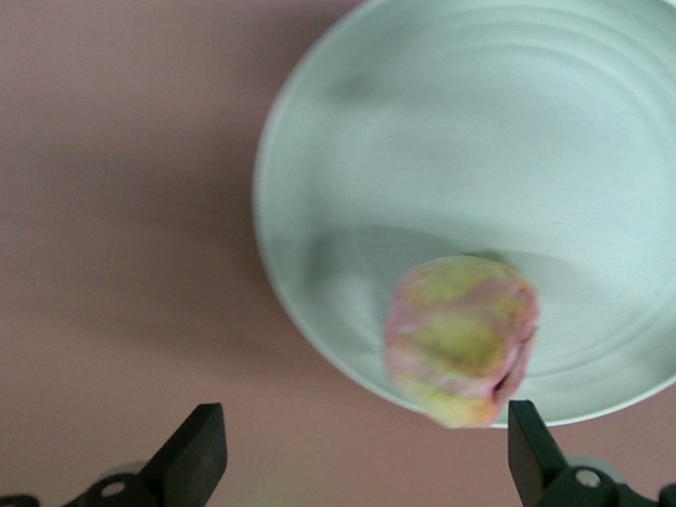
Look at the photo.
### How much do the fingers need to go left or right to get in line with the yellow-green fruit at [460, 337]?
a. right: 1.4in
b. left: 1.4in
a

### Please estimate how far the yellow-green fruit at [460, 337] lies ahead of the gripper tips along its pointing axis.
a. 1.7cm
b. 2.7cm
b

